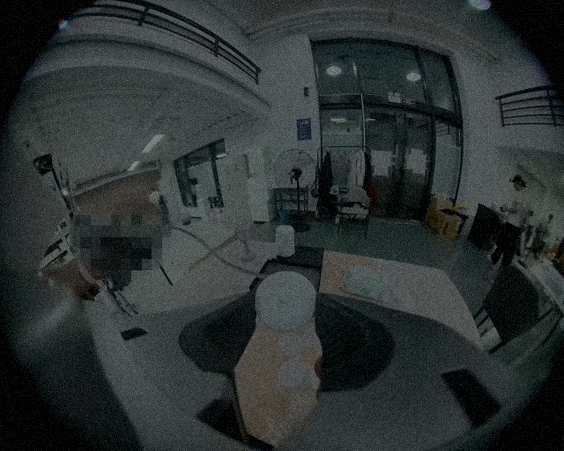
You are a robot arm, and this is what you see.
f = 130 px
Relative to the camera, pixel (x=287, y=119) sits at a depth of 2.40 m.
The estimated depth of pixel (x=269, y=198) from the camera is 2.93 m.
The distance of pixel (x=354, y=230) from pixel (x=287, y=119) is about 2.71 m.
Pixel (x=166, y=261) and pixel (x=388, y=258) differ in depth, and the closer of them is pixel (x=388, y=258).
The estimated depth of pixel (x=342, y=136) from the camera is 2.48 m.
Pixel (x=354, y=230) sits 2.41 m from the camera.
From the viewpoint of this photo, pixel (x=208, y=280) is 0.51 m away.
